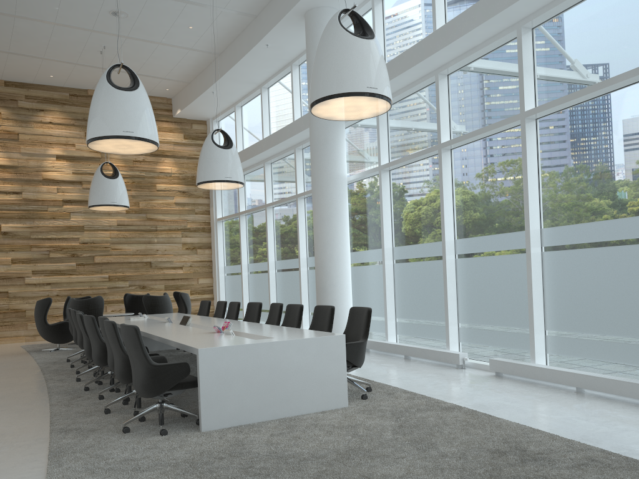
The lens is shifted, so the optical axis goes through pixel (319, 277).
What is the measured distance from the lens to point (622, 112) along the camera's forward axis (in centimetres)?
562

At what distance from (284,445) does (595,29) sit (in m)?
5.32

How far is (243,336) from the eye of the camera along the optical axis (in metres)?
6.17

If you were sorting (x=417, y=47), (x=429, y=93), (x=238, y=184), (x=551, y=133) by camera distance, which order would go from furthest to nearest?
(x=238, y=184)
(x=429, y=93)
(x=417, y=47)
(x=551, y=133)

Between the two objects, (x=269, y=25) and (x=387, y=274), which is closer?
(x=387, y=274)

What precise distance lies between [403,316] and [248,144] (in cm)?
763

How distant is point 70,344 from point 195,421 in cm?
906

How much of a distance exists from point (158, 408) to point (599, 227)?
486 centimetres

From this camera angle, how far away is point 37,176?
14387 mm

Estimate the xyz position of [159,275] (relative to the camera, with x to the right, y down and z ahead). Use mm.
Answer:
(-4541, -70, 15700)

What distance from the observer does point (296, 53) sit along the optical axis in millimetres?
11853

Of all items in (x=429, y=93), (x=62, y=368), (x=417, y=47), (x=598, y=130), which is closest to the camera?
(x=598, y=130)

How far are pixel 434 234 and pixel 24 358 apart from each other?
8165mm

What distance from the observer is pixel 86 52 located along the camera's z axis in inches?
498

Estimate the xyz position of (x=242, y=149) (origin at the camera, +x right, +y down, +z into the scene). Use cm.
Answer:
(-209, -348, 1499)

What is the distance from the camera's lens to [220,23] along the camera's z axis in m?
11.5

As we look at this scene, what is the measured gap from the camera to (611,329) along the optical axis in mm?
5821

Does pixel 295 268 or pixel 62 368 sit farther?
pixel 295 268

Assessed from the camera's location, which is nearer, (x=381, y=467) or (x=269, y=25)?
(x=381, y=467)

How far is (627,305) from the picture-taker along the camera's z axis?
5651mm

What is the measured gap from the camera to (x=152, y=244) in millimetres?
15666

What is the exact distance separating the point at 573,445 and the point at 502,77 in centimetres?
492

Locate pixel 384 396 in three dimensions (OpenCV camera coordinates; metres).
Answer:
(0.69, 1.27, 5.94)
